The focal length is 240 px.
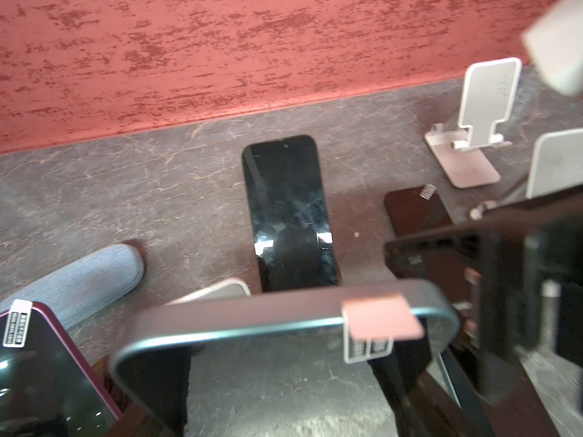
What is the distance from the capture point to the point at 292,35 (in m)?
0.410

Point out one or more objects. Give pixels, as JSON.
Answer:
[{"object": "teal-edged phone", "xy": [246, 321]}]

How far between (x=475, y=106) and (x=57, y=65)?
2.048ft

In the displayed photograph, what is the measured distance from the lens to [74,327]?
0.289 meters

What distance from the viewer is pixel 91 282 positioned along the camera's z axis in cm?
28.3

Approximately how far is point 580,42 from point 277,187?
183mm

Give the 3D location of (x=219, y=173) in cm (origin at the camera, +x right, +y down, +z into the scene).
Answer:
(-11.8, -6.9, 40.1)

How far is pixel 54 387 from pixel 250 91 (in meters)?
0.465

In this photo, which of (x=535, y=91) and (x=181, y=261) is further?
(x=535, y=91)

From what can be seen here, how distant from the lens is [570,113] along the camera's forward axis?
41.1 cm

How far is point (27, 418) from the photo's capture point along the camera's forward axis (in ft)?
0.560

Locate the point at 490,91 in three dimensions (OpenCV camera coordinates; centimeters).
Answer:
(24.6, -14.7, 30.4)

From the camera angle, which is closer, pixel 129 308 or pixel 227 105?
pixel 129 308

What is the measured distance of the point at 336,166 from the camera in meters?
0.389

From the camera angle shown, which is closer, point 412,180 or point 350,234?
point 350,234

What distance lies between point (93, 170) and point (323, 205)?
43.0cm

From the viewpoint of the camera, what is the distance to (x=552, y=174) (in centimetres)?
23.2

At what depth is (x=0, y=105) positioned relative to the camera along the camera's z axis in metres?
0.430
